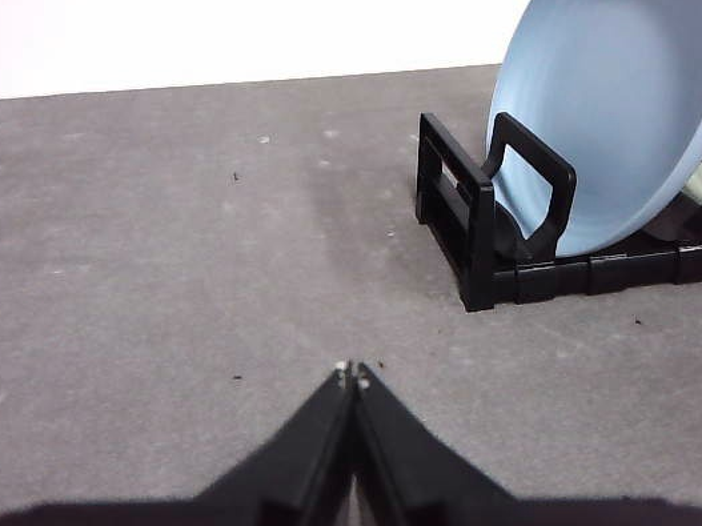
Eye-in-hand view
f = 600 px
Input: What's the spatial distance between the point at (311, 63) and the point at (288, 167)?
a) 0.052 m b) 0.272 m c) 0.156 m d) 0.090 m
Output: b)
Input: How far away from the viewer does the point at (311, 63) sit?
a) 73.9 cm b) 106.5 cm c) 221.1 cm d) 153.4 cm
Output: a)
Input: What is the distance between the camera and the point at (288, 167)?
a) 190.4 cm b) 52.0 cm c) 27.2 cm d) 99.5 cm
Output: b)
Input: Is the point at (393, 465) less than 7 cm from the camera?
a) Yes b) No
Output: b)
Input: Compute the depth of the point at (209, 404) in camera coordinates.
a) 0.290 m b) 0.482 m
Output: a)
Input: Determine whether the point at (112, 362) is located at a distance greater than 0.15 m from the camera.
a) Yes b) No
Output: a)
